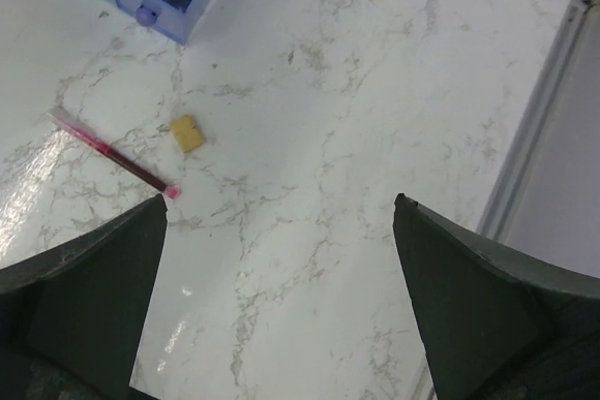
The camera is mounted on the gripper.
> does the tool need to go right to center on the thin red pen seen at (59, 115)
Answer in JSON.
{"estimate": false}
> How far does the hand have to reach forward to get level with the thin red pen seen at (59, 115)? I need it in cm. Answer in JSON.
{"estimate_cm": 19}
